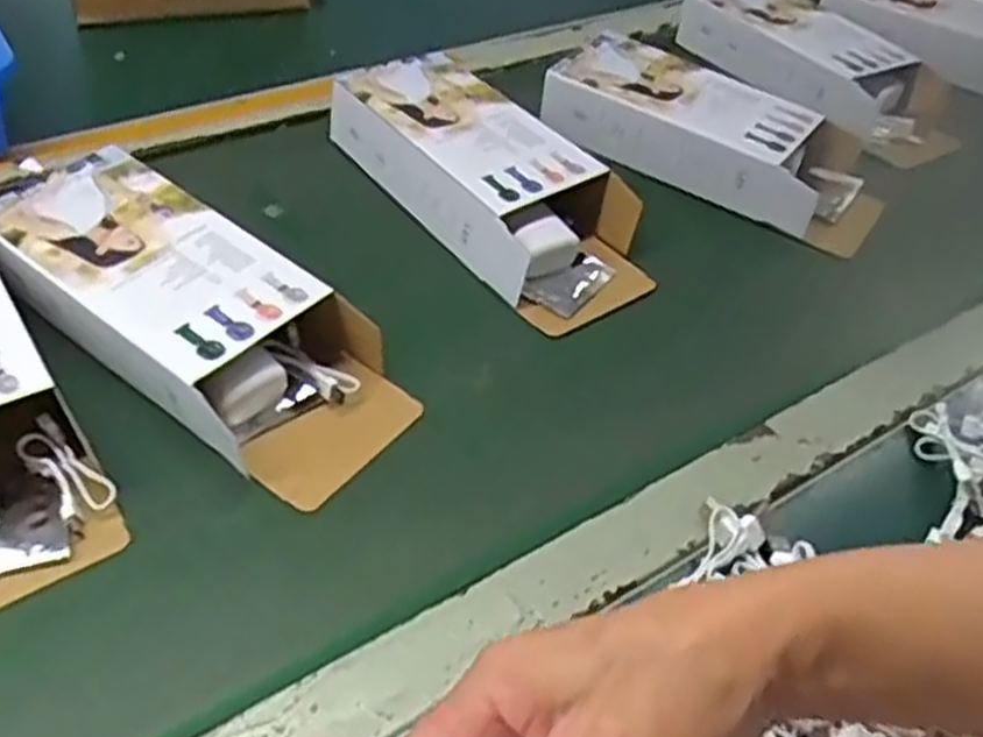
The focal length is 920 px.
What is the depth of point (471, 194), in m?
0.603
